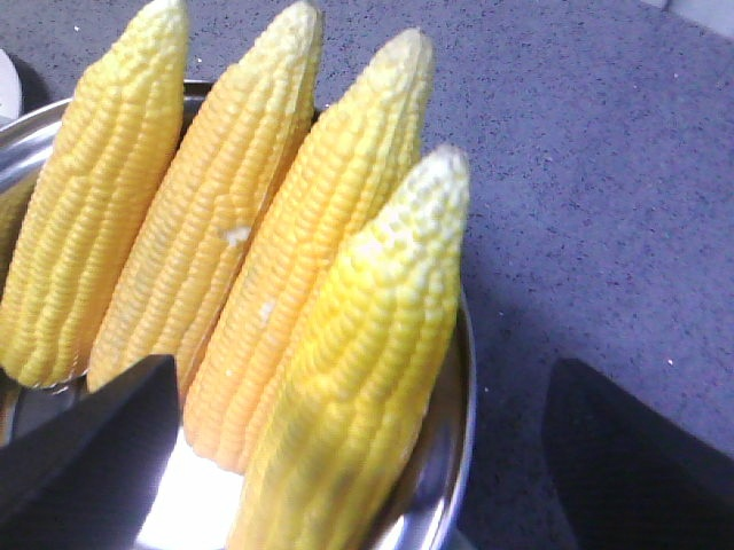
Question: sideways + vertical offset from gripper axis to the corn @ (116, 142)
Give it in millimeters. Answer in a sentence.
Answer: To line the gripper up with the corn @ (116, 142) in its own frame, it should move 92 mm to the left and 35 mm up.

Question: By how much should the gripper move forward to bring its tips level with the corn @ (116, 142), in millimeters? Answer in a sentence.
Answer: Along the tool axis, the corn @ (116, 142) sits beyond the tool tip by 113 mm.

